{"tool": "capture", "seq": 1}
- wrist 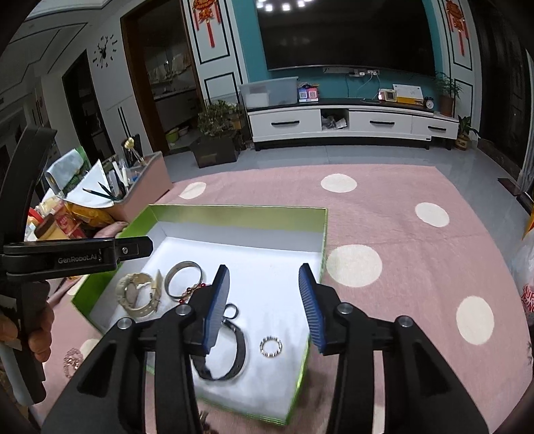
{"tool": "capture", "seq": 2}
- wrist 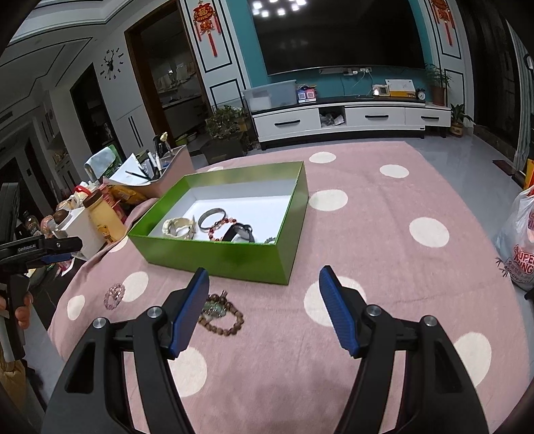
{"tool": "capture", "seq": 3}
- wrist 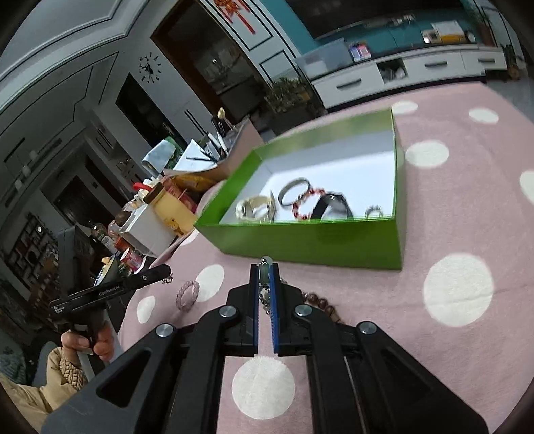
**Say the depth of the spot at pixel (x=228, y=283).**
Roughly 28cm

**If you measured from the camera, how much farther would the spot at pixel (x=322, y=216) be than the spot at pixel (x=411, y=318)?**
Roughly 14cm

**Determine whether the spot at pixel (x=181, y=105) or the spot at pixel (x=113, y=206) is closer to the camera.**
The spot at pixel (x=181, y=105)

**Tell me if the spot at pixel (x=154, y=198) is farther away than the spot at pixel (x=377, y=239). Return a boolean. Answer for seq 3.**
True

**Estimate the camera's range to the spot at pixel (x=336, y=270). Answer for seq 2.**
Roughly 25cm

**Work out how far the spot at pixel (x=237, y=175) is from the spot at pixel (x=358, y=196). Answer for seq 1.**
Roughly 27cm

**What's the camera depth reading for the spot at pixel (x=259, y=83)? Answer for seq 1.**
Roughly 143cm

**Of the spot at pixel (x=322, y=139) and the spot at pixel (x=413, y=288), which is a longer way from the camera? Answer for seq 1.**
The spot at pixel (x=322, y=139)

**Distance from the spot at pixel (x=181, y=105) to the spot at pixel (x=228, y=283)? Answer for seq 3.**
Roughly 299cm

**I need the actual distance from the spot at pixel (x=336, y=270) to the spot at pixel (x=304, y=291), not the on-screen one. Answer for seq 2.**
Roughly 5cm

